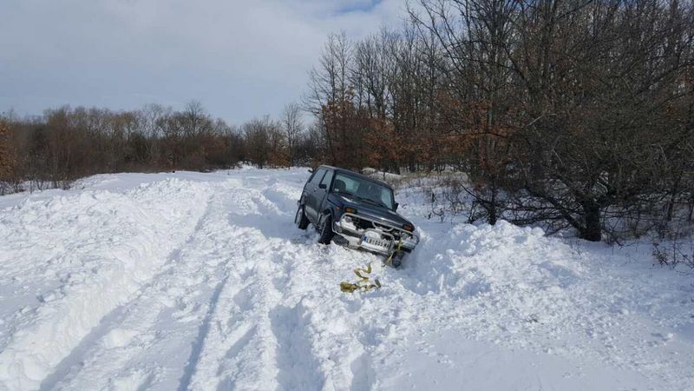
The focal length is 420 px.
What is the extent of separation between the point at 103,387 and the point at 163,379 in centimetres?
47

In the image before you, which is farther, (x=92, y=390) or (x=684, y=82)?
(x=684, y=82)

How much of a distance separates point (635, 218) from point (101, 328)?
9.54 meters

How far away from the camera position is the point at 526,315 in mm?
5348

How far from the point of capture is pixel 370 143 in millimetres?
26781

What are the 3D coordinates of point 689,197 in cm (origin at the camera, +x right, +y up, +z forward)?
(639, -4, 777)

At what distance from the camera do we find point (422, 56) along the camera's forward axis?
116 ft

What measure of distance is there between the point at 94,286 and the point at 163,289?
2.91 feet

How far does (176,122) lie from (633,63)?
7992 cm

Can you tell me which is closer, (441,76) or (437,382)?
(437,382)

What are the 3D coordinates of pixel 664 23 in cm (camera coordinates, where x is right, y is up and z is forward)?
(870, 471, 1138)

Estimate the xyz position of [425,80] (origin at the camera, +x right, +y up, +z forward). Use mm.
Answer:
(5875, 8602, 31125)

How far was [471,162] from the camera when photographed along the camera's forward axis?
473 inches

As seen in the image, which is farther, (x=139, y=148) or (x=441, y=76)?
(x=139, y=148)

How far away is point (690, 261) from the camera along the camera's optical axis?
630 centimetres

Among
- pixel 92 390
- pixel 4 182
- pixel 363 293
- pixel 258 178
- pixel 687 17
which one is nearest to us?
pixel 92 390

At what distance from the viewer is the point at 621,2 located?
44.4 feet

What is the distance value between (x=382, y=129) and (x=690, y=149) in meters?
20.2

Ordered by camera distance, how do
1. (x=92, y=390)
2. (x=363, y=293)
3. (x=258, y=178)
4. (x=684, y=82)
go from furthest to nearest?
1. (x=258, y=178)
2. (x=684, y=82)
3. (x=363, y=293)
4. (x=92, y=390)

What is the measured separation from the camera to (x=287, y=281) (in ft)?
21.2

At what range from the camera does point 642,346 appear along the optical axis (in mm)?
4512

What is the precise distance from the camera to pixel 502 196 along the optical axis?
10.5 meters

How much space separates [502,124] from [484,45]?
21.6 ft
